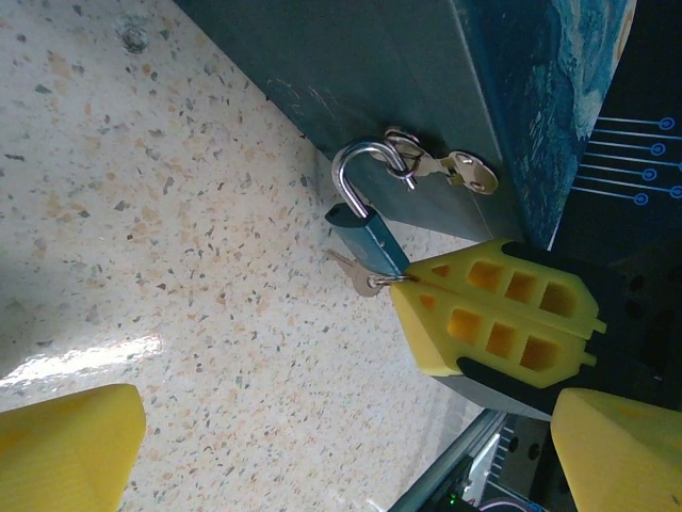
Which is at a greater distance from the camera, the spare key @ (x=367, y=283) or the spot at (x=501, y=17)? the spare key @ (x=367, y=283)
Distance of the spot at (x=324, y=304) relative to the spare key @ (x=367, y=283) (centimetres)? ~3.8 centimetres
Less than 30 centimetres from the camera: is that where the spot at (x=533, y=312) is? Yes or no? yes
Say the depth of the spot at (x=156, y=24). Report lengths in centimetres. ~9.9 centimetres
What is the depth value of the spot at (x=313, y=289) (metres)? ~0.179 metres
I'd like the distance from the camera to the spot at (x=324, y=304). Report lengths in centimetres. ~18.8 centimetres
